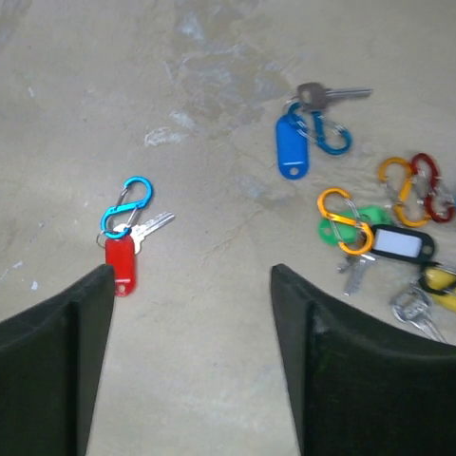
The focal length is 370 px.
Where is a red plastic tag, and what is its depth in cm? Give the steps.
Pixel: (120, 256)
Opposite edges: (118, 239), (123, 296)
Span in pixels = sqrt((123 - 118)**2 + (296 - 239)**2) = 57 px
Actual span ~ 4.3 cm
Depth = focal length * actual span / span in pixels = 370 * 4.3 / 57 = 27.9 cm
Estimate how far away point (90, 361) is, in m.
0.113
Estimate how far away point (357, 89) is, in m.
0.269
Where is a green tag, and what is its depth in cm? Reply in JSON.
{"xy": [371, 214], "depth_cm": 26.1}
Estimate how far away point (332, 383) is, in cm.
8.3
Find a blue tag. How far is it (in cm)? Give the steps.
Pixel: (291, 142)
Opposite edges: (290, 123), (295, 179)
Span in pixels = sqrt((295 - 290)**2 + (179 - 123)**2) = 56 px
Actual span ~ 4.1 cm
Depth = focal length * actual span / span in pixels = 370 * 4.1 / 56 = 27.1 cm
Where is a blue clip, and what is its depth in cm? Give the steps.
Pixel: (135, 206)
Opposite edges: (107, 237), (145, 178)
Span in pixels = sqrt((145 - 107)**2 + (237 - 178)**2) = 70 px
Actual span ~ 5.2 cm
Depth = focal length * actual span / span in pixels = 370 * 5.2 / 70 = 27.5 cm
